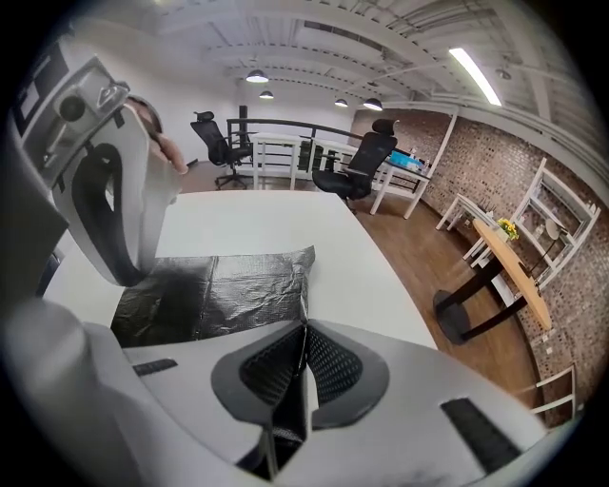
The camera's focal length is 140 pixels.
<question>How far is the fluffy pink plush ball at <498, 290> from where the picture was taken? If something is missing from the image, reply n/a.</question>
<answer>n/a</answer>
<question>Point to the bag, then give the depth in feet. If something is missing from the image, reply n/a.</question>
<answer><218, 293>, 0.4 feet</answer>
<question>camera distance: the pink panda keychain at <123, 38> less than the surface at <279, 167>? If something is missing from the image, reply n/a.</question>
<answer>n/a</answer>
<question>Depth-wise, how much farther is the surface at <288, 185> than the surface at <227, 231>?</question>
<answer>6.7 feet</answer>
